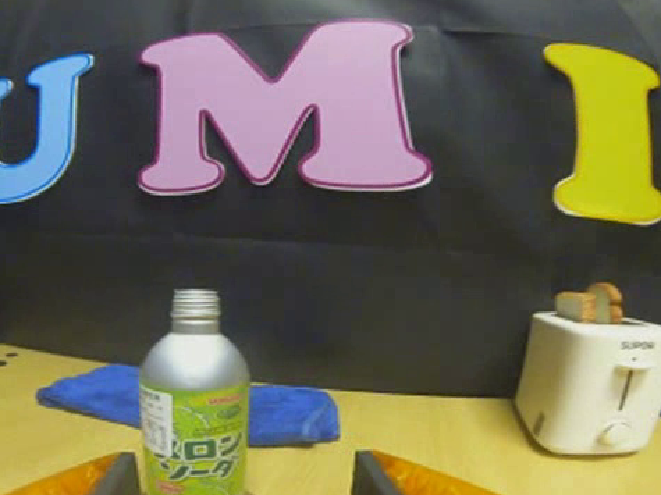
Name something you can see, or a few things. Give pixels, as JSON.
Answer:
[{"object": "single water bottle", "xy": [194, 416]}]

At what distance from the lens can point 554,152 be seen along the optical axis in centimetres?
50.2

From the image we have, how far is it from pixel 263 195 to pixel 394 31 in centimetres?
30.1

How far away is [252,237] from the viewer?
54.8cm

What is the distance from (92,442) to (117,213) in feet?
1.152

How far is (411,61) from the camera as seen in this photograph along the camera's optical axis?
50.7 centimetres

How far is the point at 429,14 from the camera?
0.501 meters

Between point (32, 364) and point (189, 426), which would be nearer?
point (189, 426)

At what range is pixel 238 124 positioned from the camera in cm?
52.9

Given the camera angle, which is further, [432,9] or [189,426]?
[432,9]

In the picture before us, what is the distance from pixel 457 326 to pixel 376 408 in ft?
0.511

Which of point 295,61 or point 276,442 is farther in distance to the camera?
point 295,61

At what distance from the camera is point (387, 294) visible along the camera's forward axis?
54.5 centimetres

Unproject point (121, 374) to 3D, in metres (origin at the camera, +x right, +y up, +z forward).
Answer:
(-0.278, -0.193, 0.523)

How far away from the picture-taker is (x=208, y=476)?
8.89 inches

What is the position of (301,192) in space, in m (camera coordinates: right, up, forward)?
(-0.034, 0.076, 0.535)

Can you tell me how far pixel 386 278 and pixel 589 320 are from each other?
0.253 m

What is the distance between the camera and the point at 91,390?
1.464ft
